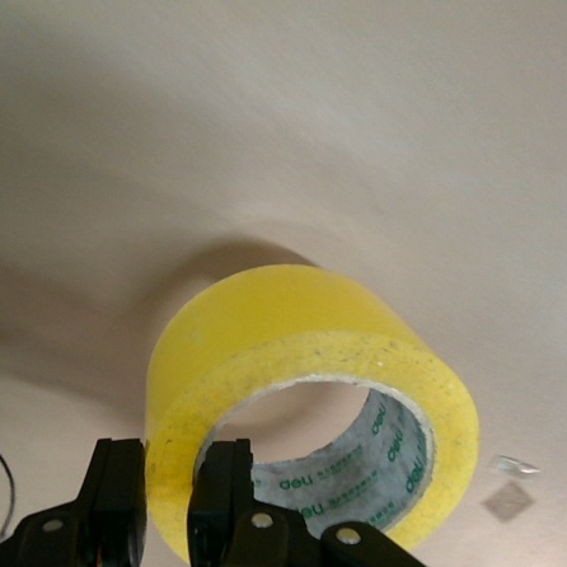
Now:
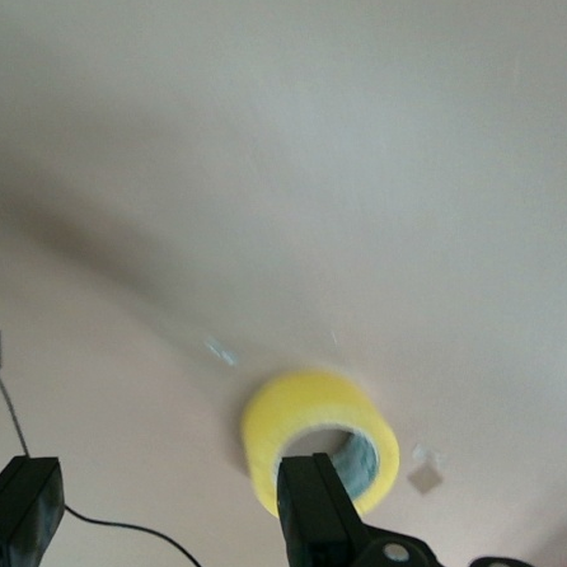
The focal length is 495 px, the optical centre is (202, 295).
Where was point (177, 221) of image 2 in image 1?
[121, 145]
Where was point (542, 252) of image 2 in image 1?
out of view
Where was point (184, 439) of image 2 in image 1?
hidden
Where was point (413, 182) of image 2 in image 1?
[511, 54]
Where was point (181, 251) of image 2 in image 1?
[132, 196]
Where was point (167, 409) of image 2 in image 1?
hidden
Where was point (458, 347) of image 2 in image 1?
[564, 319]
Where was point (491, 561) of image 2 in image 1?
on the gripper
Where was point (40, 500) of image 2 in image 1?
on the gripper
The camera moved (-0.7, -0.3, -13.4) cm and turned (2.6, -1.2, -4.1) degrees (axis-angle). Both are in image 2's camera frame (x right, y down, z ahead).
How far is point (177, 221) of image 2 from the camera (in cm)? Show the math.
Same point in image 1: (121, 145)
Lens distortion: small
Without the rotation = (121, 145) rotated by (-2.6, 1.2, 4.1) degrees = (143, 165)
Disparity in y = 165 - 221 = -56 px
Pixels from centre = 165 - 295 = -130 px
Depth = (focal length * move down - pixels from centre * move ahead) / disparity = (495 * (-0.3) - (-130) * (-13.4)) / (-56) = (-148.5 - 1742) / (-56) = -1890.5 / (-56) = 33.8 cm
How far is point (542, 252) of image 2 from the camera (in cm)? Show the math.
Same point in image 1: out of view, so can't triangulate
Depth by eye: about 36.3 cm
